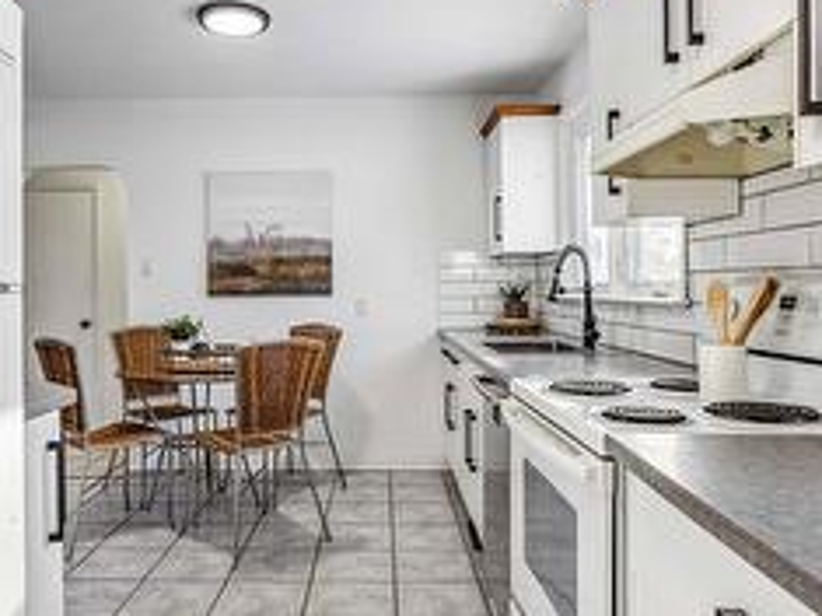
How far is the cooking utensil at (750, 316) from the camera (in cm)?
160.6
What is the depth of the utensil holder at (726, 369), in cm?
158.5
